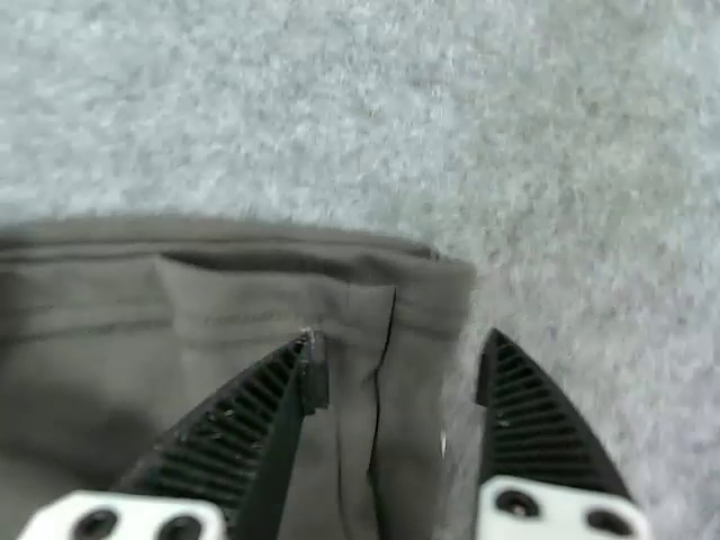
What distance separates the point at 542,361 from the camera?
15.8cm

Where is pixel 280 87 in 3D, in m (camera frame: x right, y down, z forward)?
(-0.018, -0.047, 0.137)

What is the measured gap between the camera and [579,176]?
5.88 inches

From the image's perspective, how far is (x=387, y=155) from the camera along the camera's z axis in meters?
0.14

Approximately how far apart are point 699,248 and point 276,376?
0.442 ft

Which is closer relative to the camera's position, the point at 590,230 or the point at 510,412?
the point at 510,412

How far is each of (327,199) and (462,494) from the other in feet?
0.32

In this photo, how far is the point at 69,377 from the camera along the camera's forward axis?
0.449 feet

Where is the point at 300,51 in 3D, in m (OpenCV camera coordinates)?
(-0.012, -0.056, 0.136)

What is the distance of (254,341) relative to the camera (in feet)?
0.46

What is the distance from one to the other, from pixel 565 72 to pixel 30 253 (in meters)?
0.15

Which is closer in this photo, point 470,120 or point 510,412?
point 510,412

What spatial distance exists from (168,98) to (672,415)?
0.18m

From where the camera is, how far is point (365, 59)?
138 mm

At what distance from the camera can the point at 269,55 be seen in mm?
135

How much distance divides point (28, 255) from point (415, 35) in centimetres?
11.8

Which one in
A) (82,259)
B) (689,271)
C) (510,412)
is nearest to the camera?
(510,412)

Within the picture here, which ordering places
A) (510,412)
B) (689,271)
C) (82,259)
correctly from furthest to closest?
(689,271), (82,259), (510,412)

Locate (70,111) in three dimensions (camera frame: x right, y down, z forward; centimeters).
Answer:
(-7.0, -3.9, 13.1)

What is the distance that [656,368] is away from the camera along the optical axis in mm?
163

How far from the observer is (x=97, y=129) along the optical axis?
133mm

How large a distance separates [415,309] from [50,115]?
0.11 meters
